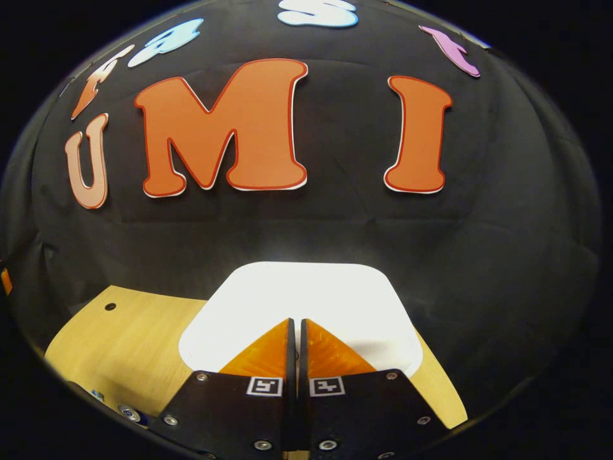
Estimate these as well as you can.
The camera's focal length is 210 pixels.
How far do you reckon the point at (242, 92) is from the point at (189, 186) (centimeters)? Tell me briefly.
Estimated: 21.7 centimetres.
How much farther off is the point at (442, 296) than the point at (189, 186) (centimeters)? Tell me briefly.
The gap is 13.8 centimetres.
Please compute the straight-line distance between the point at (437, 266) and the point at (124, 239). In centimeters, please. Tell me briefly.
That's roughly 85.4 centimetres.
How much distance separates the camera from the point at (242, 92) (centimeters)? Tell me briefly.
25.3 centimetres.
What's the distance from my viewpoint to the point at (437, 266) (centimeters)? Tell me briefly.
Around 46.7 centimetres.
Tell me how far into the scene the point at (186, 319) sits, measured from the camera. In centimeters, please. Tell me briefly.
It's 43.3 centimetres away.
